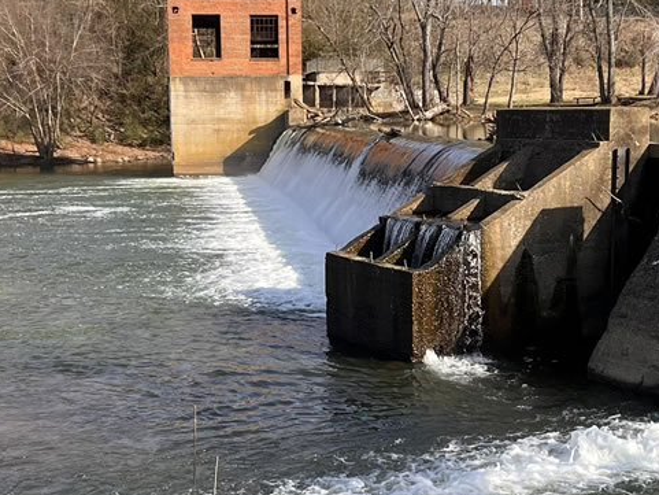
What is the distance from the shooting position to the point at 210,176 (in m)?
38.3

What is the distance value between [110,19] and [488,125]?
2485 cm

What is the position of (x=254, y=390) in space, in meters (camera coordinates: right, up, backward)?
(-0.80, -1.51, -11.54)

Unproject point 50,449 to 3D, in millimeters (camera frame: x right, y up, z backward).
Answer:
(-2503, -1803, -9709)

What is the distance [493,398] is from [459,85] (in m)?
35.6

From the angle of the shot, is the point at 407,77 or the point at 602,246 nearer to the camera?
the point at 602,246

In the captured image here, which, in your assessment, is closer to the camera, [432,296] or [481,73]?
[432,296]

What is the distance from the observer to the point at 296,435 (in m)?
10.00

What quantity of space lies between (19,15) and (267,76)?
1121cm

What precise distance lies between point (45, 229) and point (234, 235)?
4.40 m

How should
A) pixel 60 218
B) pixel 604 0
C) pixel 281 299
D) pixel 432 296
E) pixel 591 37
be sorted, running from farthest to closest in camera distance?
pixel 591 37 → pixel 604 0 → pixel 60 218 → pixel 281 299 → pixel 432 296

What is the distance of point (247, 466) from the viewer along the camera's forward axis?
919cm

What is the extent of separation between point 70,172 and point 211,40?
36.9 feet

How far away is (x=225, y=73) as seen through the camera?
40.4 meters

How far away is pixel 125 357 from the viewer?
12970 millimetres

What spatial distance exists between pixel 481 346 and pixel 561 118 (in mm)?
3630

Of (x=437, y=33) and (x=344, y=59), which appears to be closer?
(x=437, y=33)

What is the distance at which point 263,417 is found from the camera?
1058 cm

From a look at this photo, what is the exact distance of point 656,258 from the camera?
39.2ft

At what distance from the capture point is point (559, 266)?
526 inches

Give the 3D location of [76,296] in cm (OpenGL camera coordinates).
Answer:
(-390, -76, -1672)

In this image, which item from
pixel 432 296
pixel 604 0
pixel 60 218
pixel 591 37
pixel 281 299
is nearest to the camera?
pixel 432 296

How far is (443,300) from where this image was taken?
41.2ft
